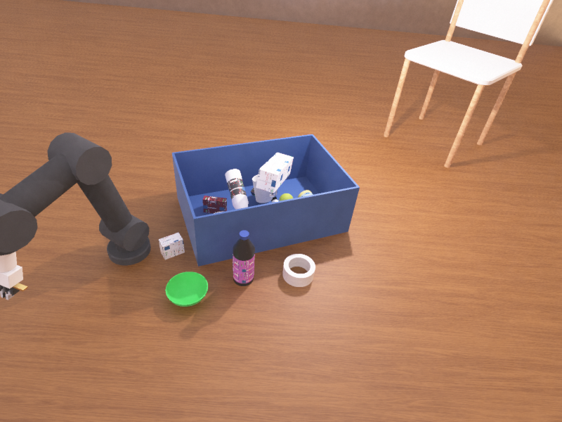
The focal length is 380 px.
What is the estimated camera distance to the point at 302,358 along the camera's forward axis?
109.1cm

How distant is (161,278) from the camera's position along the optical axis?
1271 mm

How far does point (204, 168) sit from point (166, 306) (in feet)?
1.948

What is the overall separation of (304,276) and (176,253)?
46.0cm

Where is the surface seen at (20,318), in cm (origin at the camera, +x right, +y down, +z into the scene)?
(-76.5, 31.7, 111.8)

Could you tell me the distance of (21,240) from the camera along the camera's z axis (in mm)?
902

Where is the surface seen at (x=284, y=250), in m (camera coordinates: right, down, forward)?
(0.014, 0.145, 1.414)

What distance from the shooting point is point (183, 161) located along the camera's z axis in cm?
149.2

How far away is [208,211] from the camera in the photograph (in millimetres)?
1529

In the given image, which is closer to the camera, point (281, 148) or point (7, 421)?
point (7, 421)

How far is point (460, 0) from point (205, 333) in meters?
2.003

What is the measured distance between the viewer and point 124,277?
4.139ft

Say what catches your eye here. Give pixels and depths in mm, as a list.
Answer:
- box [274, 172]: 1327 mm
- bottle [244, 260]: 1190 mm
- bowl [187, 288]: 1241 mm

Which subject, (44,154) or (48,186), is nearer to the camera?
(48,186)

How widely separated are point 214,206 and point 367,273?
63.8 centimetres

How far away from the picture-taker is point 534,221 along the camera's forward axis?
5.443ft

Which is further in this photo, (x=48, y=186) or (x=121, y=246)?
(x=121, y=246)

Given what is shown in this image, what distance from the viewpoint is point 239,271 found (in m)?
1.226
